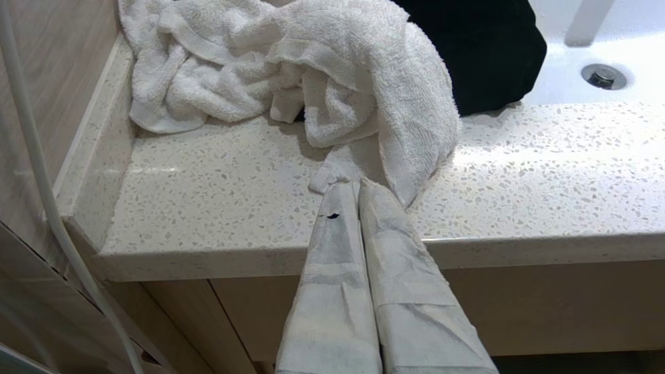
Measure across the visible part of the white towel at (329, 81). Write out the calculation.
Actual size ≈ 29.0 cm
Edges: (120, 6), (459, 129)
Size in the image = √((459 − 120)² + (129 − 6)²) = 361 px
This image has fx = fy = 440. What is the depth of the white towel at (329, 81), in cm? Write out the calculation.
Distance = focal length × actual size / size in the image = 440 × 29.0 / 361 = 35.3 cm
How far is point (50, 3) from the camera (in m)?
0.27
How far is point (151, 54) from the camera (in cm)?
34.6
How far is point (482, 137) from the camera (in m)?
0.35
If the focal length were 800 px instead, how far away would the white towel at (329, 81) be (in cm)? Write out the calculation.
Distance = focal length × actual size / size in the image = 800 × 29.0 / 361 = 64.3 cm
